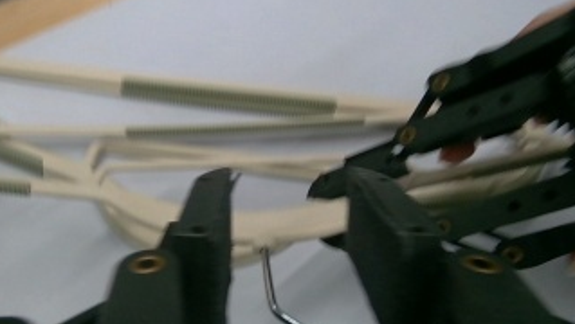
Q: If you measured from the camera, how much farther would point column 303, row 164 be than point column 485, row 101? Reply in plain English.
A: Point column 303, row 164 is farther by 10.1 centimeters.
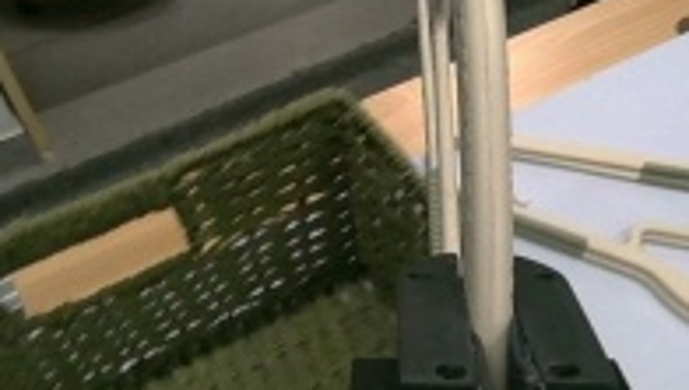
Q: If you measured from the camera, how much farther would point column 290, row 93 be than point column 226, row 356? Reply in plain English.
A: Point column 290, row 93 is farther by 120.8 centimeters.
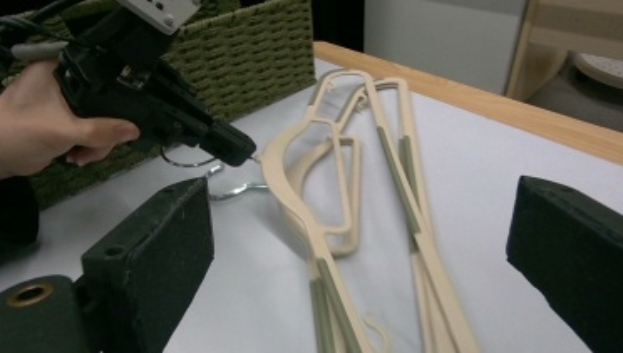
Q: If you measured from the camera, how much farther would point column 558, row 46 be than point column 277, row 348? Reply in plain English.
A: Point column 558, row 46 is farther by 97.9 centimeters.
